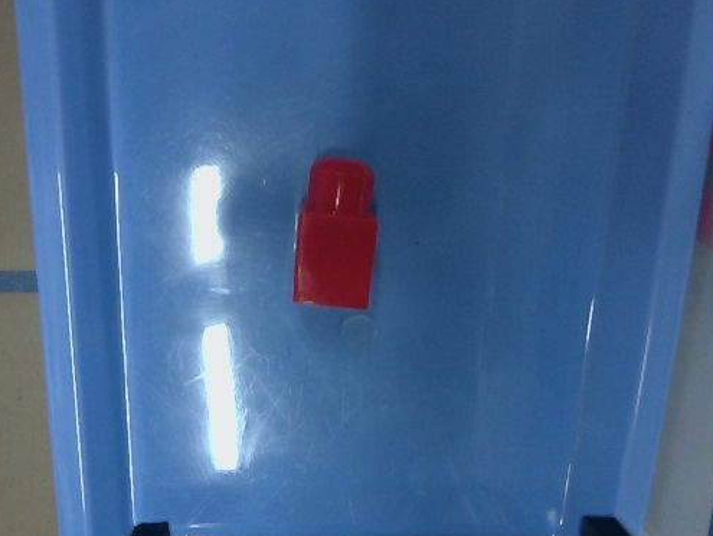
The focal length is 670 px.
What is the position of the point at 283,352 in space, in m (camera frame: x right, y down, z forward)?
(-0.034, 0.039, 0.306)

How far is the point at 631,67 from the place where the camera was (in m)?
0.29

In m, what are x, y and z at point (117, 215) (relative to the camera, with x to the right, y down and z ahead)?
(-0.103, -0.023, 0.283)

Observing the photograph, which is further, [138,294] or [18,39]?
[138,294]

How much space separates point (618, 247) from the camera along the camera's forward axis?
296 mm

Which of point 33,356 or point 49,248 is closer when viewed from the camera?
point 49,248

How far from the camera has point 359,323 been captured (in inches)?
12.04

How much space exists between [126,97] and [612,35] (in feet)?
0.66

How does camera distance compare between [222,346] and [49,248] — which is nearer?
[49,248]

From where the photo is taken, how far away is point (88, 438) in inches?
11.10

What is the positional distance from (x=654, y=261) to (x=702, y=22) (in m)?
0.09

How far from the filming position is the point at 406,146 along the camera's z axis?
28.9 centimetres

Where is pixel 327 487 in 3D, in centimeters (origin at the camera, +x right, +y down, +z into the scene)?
(-1.4, 10.8, 32.3)

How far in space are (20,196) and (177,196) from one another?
6.6cm

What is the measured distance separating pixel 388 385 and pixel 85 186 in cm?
16.0

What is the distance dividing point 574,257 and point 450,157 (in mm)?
72

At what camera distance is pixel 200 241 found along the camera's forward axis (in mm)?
290

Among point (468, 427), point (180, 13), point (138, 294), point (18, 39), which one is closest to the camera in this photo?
point (18, 39)

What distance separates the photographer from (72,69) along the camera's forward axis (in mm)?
253

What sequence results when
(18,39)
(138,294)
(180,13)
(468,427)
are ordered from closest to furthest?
(18,39) < (180,13) < (138,294) < (468,427)

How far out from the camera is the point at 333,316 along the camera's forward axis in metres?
0.30

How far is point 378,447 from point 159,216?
14.9cm

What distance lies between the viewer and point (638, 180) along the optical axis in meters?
0.28
